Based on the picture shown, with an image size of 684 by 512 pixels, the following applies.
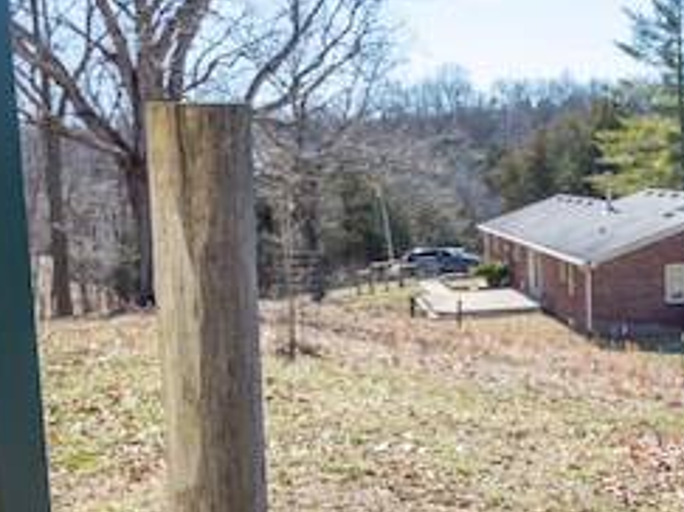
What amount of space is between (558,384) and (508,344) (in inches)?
210

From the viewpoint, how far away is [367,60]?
1842 cm

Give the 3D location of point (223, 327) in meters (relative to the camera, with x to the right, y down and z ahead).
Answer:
(-0.27, 0.17, 2.61)

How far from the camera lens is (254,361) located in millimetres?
2645

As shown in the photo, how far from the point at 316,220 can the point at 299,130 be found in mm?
12299

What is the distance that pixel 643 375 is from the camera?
13.0 metres

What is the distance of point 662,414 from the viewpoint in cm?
898

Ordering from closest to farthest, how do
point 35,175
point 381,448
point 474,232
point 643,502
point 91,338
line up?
point 643,502 < point 381,448 < point 91,338 < point 35,175 < point 474,232

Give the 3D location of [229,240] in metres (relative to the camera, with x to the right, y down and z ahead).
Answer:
(-0.25, -0.03, 2.60)

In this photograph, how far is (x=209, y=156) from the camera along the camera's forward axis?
2.61m

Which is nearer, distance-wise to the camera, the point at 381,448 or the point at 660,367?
the point at 381,448

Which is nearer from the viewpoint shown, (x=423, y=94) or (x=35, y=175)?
(x=35, y=175)

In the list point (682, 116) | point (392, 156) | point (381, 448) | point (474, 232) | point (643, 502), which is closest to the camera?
point (643, 502)

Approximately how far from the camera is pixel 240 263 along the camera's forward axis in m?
2.63

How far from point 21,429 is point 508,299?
29.0 meters

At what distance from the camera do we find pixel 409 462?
650 cm

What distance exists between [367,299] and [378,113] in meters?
10.1

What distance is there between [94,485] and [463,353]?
25.0 ft

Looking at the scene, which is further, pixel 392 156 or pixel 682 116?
pixel 682 116

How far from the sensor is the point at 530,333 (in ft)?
78.3

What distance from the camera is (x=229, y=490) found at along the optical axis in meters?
2.63

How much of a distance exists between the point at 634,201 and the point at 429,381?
22.1m

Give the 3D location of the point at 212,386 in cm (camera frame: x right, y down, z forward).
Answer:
(-30, 31, 262)
